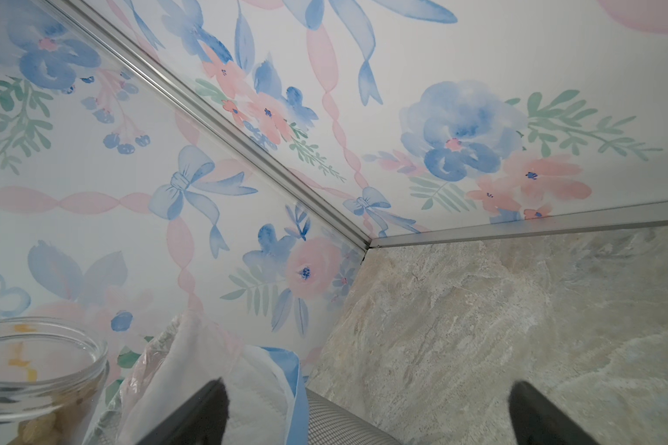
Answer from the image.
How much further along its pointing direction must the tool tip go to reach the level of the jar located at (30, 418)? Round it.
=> 5 centimeters.
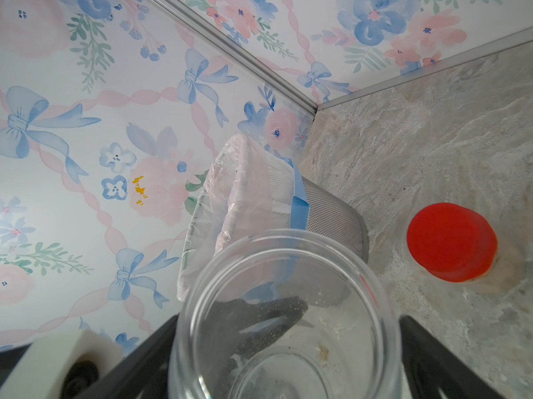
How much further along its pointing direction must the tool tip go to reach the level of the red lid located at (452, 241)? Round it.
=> 11 centimeters.
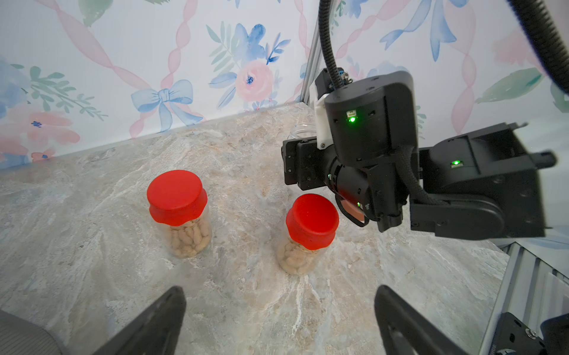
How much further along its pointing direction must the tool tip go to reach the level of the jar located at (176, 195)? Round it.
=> 15 centimeters.
